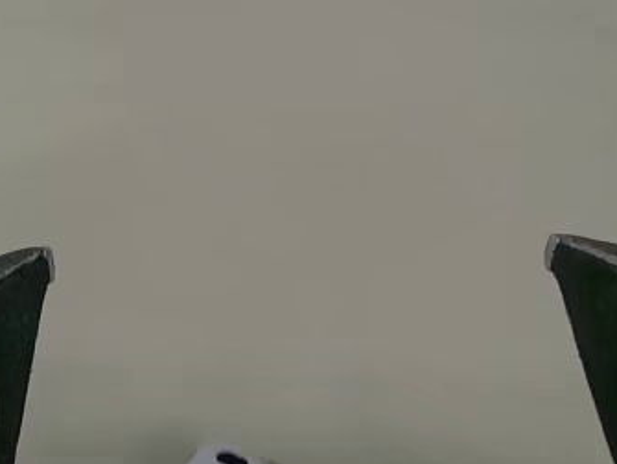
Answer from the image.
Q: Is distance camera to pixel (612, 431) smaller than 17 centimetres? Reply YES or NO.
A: YES
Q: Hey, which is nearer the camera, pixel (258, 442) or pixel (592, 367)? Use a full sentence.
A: In the depth comparison of pixel (258, 442) and pixel (592, 367), the closer one is pixel (592, 367).
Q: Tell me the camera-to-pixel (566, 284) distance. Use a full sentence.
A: Measured from the camera, pixel (566, 284) is 10.3 centimetres away.
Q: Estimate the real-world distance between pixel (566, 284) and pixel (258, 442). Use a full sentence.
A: The segment joining pixel (566, 284) and pixel (258, 442) has a length of 8.2 centimetres.
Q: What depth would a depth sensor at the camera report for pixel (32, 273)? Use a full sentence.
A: Pixel (32, 273) appears at a camera distance of 9.3 centimetres.
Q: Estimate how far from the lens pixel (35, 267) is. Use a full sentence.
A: The camera is separated from pixel (35, 267) by 9.5 centimetres.
